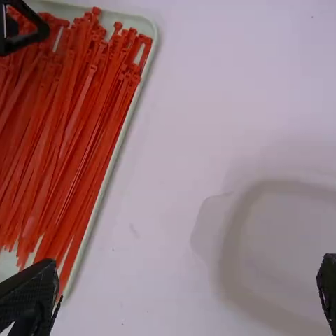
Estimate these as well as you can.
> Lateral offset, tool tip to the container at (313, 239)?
Right: 4.8 in
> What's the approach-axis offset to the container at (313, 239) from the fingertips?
Roughly 5.6 in
